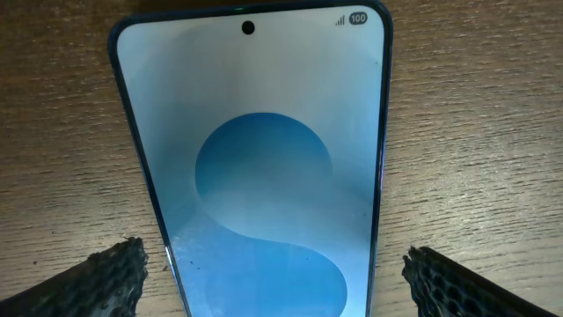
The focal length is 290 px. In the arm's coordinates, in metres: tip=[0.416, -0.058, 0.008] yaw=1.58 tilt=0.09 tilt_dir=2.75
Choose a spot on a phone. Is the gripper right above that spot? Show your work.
Phone: pixel (252, 82)
Where the gripper would land: (278, 246)
Offset right in the picture ≈ -0.007 m
Offset up in the picture ≈ 0.057 m
Picture right, in the arm's axes = (cos(yaw), sin(yaw)) = (cos(1.58), sin(1.58)) = (-0.009, 1.000)
Picture up, in the arm's axes = (-sin(yaw), cos(yaw)) = (-1.000, -0.009)
Move = offset right · picture right + offset up · picture up = -0.007 · (-0.009, 1.000) + 0.057 · (-1.000, -0.009) = (-0.057, -0.008) m
Goal = tip + move = (0.416, -0.058) + (-0.057, -0.008) = (0.359, -0.066) m
Distance to move = √((-0.057)² + (-0.008)²) = 0.058 m
Lined up (within 0.02 m)? 0.058 ≥ 0.02, so no
